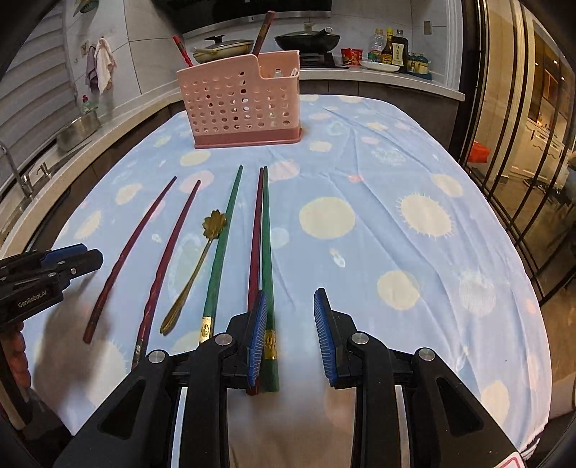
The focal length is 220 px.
### Which is the closer of the two, point x=268, y=378 or point x=116, y=165?
Point x=268, y=378.

### What's the as-the-crow-flies distance from point x=129, y=124 to point x=116, y=165? Measure in centimetres.
Approx. 30.5cm.

### Please compare point x=154, y=141 and point x=228, y=93 and say which is nearer to the camera.
Point x=228, y=93.

### How far away does point x=129, y=124 sit from the point where this was shot? Measure in centimetres.
Approx. 52.2cm.

### Estimate the distance between the camera and point x=400, y=294. Measure in centimetres.
Approx. 14.6cm.

### Depth of point x=337, y=295 from the viewer? Measure in centimetres.
Approx. 15.1cm.

